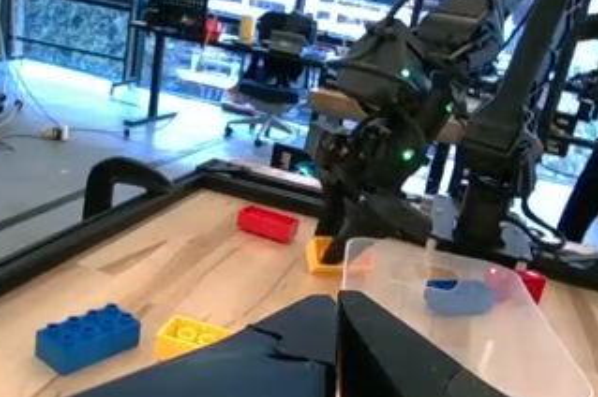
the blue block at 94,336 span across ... 3 cm
